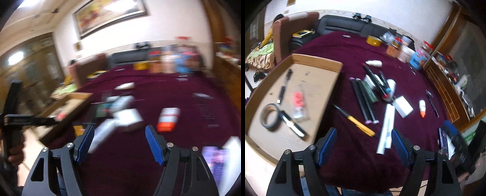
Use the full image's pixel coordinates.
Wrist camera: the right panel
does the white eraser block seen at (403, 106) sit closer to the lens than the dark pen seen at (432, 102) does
Yes.
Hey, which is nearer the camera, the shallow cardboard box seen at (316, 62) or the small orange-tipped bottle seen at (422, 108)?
shallow cardboard box
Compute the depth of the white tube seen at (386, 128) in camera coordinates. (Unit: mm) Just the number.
211
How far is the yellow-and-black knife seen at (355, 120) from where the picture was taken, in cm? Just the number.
20.1
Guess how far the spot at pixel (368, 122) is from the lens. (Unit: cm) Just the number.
21.0
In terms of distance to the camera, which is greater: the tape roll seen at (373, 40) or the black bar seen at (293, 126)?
tape roll
